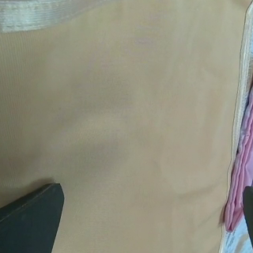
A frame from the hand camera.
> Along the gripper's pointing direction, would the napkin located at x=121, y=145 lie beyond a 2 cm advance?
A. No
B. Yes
B
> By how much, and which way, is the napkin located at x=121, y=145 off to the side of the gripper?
left by 0.018 m
